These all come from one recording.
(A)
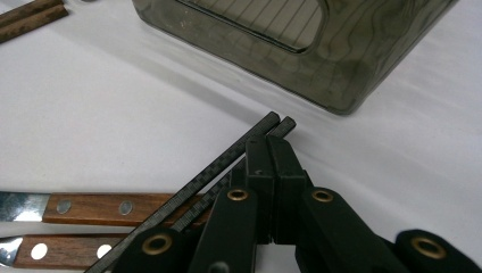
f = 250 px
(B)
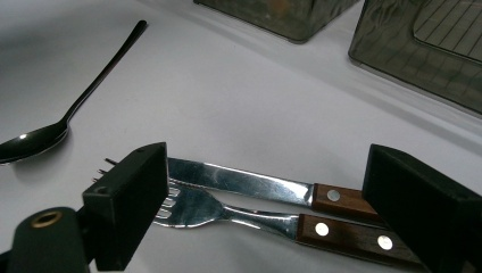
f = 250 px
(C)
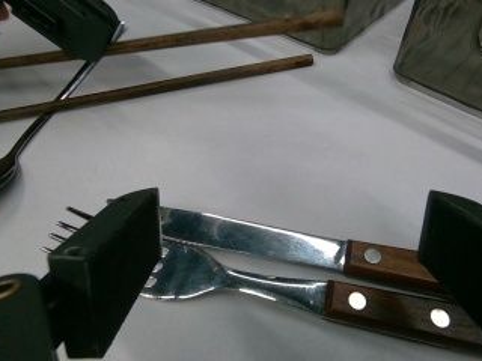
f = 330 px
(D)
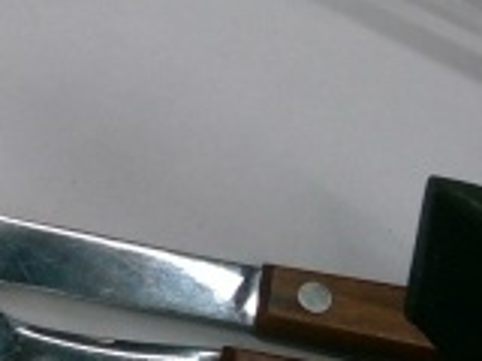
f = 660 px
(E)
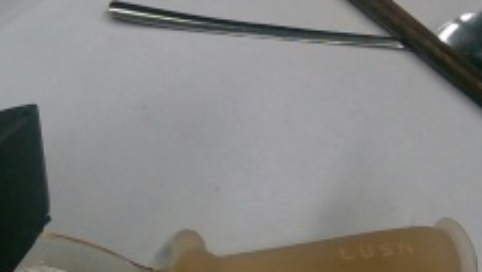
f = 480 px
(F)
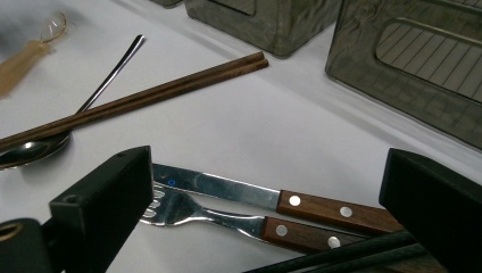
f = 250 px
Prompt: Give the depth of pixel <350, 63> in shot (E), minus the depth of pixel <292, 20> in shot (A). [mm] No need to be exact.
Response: 26

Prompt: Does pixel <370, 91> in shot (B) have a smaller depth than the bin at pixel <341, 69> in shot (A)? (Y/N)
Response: N

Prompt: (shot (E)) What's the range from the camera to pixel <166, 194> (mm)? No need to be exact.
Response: 146

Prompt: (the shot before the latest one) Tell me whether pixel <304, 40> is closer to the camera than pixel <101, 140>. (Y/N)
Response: N

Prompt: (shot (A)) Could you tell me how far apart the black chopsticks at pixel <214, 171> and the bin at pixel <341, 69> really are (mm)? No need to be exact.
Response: 71

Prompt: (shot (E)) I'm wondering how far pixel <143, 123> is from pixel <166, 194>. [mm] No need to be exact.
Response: 28

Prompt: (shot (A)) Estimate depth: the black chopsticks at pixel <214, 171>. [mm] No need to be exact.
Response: 97

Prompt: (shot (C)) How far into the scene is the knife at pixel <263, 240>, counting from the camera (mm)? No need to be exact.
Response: 135

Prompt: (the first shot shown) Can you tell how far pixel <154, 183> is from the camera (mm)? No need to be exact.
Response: 121

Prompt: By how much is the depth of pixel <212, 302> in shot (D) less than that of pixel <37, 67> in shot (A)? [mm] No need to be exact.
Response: 22

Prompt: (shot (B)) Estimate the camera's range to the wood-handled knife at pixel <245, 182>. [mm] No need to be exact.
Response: 136

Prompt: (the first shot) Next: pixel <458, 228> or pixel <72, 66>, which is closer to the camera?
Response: pixel <458, 228>

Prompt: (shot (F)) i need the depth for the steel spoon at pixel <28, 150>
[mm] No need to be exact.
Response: 173

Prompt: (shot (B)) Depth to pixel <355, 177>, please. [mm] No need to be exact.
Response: 137

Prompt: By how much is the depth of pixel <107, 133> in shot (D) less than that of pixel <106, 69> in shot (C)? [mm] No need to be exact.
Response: 73

